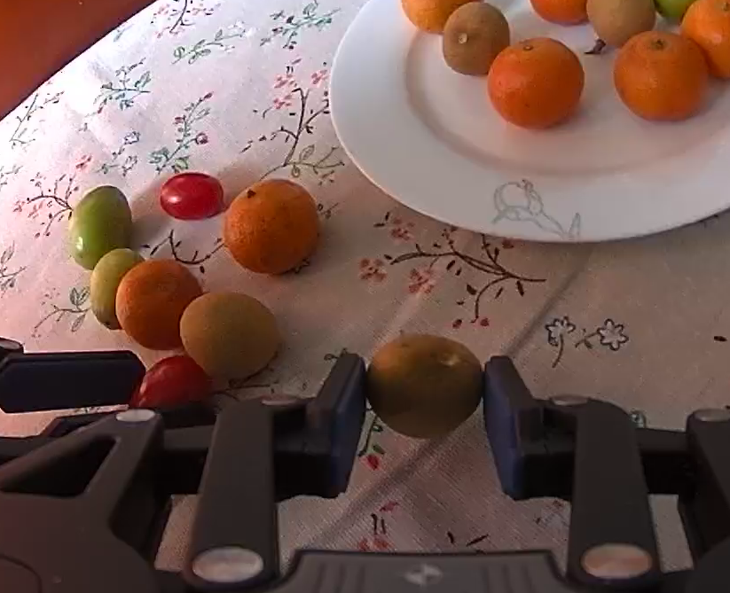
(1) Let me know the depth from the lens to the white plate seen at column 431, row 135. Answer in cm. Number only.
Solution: 23.1
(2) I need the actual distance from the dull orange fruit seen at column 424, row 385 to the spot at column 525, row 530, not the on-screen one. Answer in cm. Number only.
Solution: 5.4
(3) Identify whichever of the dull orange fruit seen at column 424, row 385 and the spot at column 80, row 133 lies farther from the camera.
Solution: spot at column 80, row 133
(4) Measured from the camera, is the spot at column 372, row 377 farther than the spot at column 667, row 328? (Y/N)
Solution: N
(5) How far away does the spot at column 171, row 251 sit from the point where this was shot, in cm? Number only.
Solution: 25.8
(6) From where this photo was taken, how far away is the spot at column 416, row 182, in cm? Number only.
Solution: 21.3
